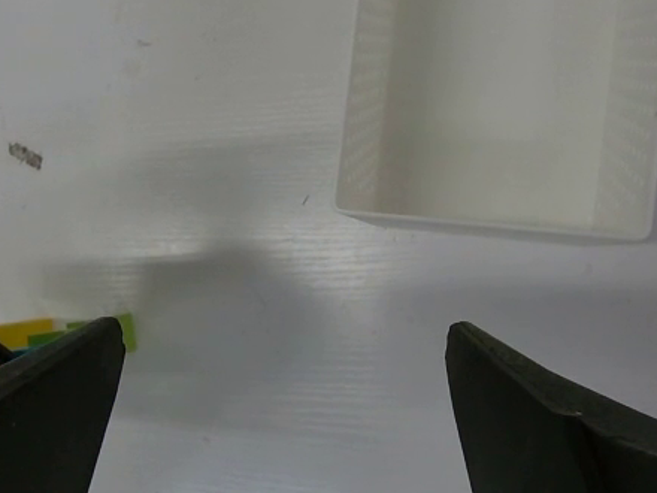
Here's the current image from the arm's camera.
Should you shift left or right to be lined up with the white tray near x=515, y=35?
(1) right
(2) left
(1)
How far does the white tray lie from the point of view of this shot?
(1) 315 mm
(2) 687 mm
(1)
